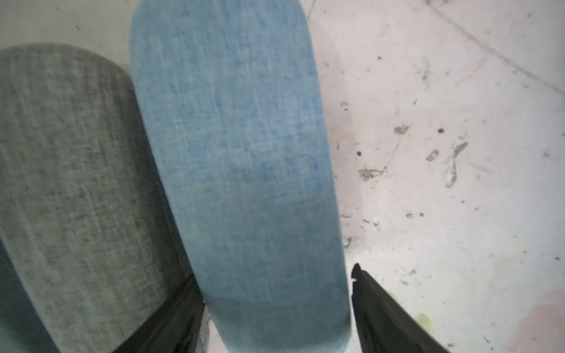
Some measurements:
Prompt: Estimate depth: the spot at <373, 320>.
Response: 7.4 cm

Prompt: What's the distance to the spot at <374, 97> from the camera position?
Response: 9.1 cm

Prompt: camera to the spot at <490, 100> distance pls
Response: 9.0 cm

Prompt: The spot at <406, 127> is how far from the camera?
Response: 9.4 cm

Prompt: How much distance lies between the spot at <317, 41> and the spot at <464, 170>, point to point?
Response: 9.3 cm

